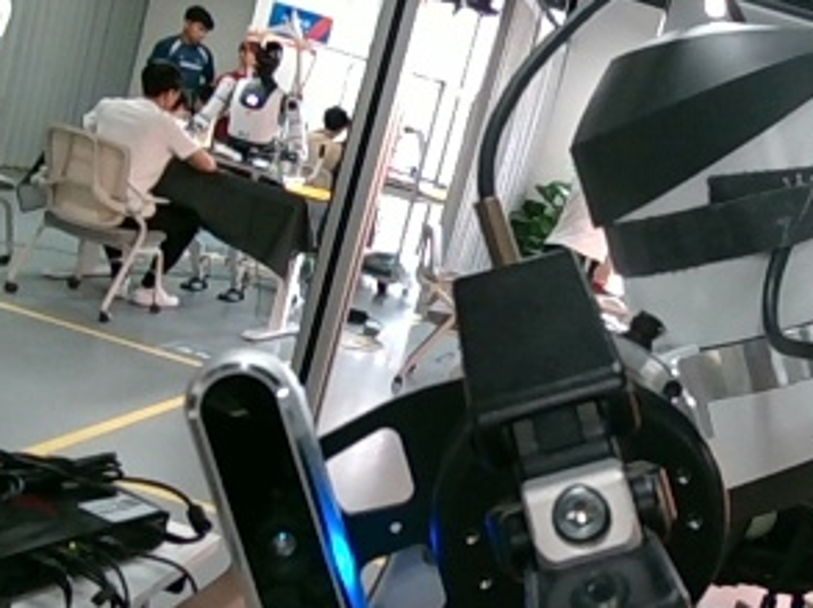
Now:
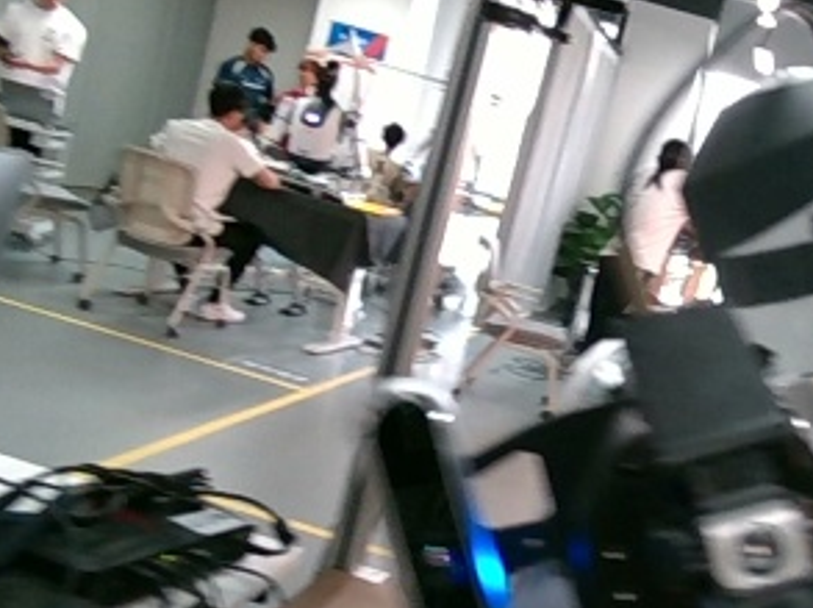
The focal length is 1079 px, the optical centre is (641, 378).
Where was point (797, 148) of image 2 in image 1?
[691, 106]
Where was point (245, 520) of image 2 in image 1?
[159, 506]
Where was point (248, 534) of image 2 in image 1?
[162, 521]
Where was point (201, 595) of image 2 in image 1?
[108, 584]
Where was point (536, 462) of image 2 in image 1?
[394, 438]
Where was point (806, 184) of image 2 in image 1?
[702, 145]
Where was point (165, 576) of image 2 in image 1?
[70, 564]
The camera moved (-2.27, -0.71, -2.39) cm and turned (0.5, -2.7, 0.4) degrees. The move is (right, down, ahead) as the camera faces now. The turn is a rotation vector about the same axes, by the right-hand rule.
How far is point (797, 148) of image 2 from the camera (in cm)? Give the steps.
Match in image 1: (691, 106)
Lens distortion: small
With the camera's turn undone = (691, 106) rotated by (-0.5, 2.7, -0.4) degrees = (740, 115)
Shift in x = 740 - 797 = -57 px
Pixels from centre = 740 - 641 = 99 px
Depth = (focal length * move right - pixels from centre * move ahead) / shift = (1079 * (-2.27) - 99 * (-2.39)) / (-57) = (-2449.33 - (-236.61)) / (-57) = -2212.72 / (-57) = 38.8 cm
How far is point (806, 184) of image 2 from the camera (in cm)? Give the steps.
Match in image 1: (702, 145)
Lens distortion: small
With the camera's turn undone = (702, 145) rotated by (-0.5, 2.7, -0.4) degrees = (751, 153)
Shift in x = 751 - 806 = -55 px
Pixels from centre = 751 - 641 = 110 px
Depth = (focal length * move right - pixels from centre * move ahead) / shift = (1079 * (-2.27) - 110 * (-2.39)) / (-55) = (-2449.33 - (-262.9)) / (-55) = -2186.43 / (-55) = 39.8 cm
